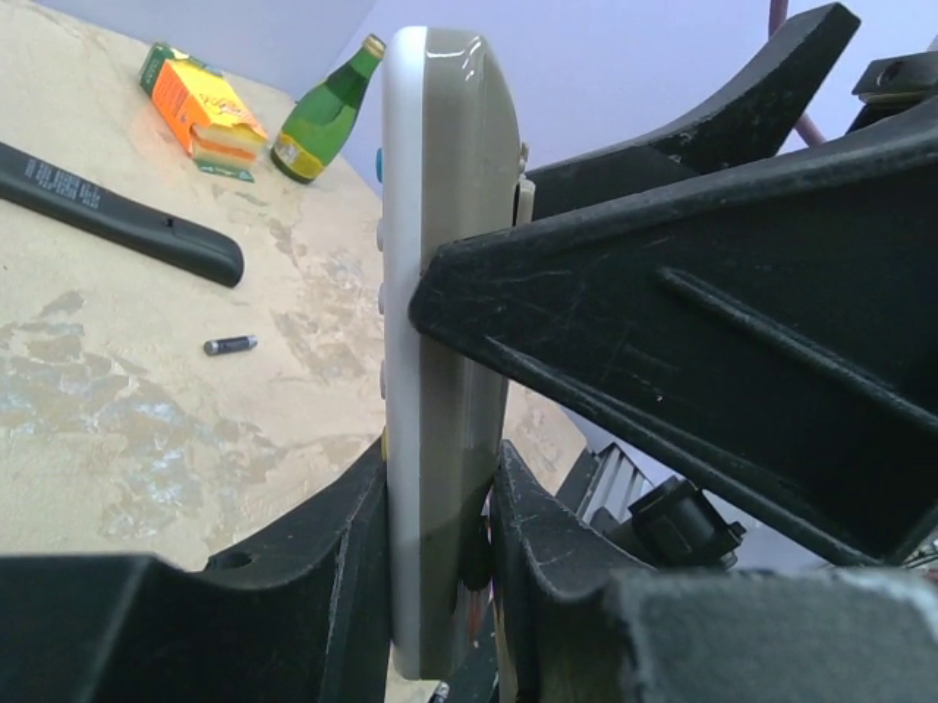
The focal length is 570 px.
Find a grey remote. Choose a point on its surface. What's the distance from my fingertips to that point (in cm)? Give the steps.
Where the fingertips would meet: at (446, 450), depth ~ 14.8 cm
Grey remote: at (440, 220), depth ~ 8.5 cm
Ahead = object depth - fingertip depth = 8.5 - 14.8 = -6.3 cm
Right of the fingertips ~ 0.3 cm
Down from the fingertips ~ -4.5 cm
Total distance = sqrt(ahead**2 + right**2 + down**2) = sqrt((-6.3)**2 + 0.3**2 + (-4.5)**2) = 7.7 cm
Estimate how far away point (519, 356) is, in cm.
8.5
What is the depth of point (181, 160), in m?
0.545
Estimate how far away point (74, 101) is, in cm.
48.9
